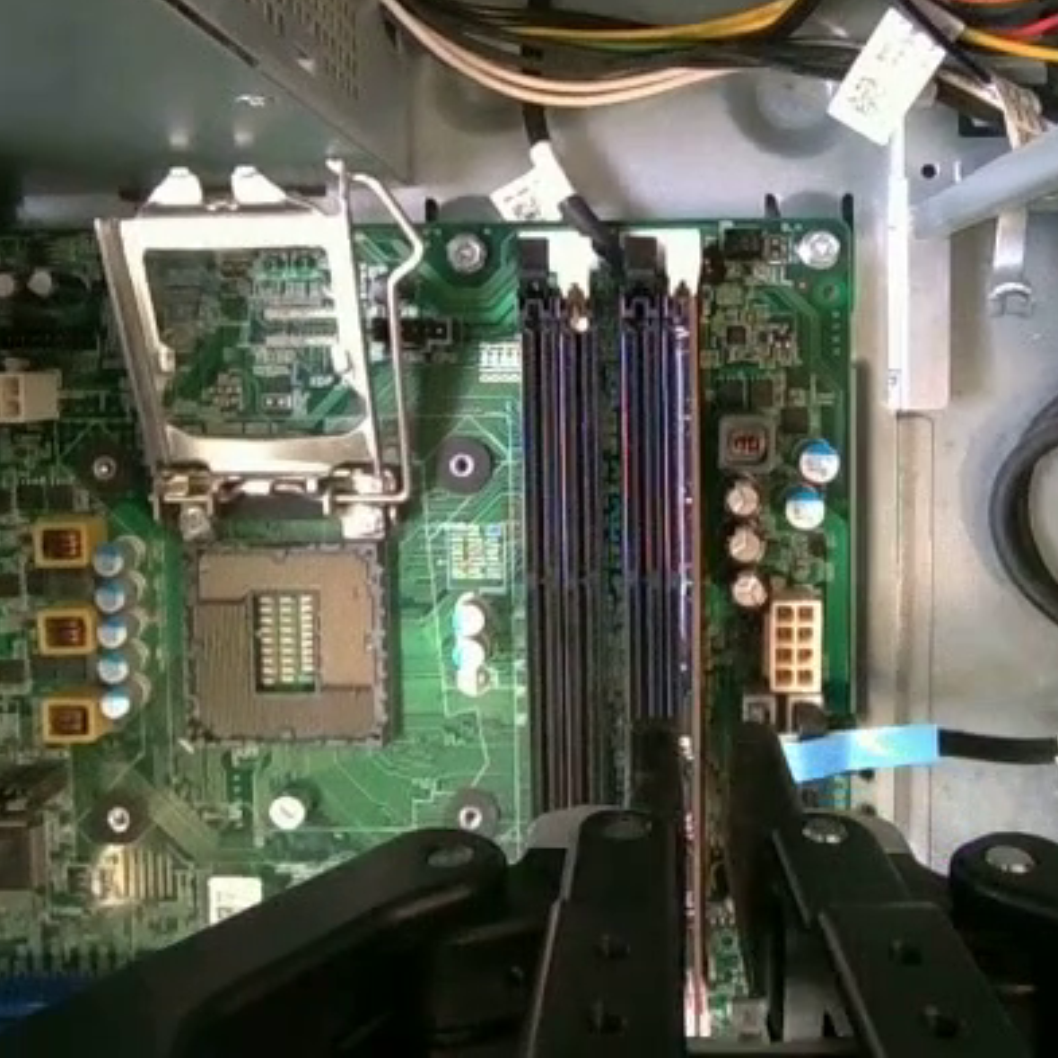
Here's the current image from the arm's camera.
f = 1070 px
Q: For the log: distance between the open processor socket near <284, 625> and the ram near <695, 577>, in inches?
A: 3.4
